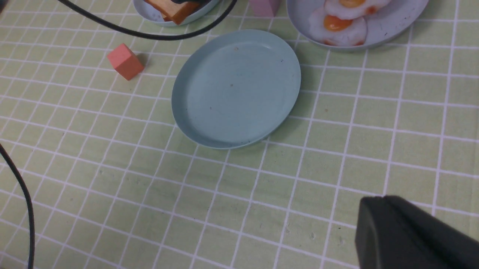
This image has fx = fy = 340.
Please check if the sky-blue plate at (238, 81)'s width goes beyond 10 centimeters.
yes
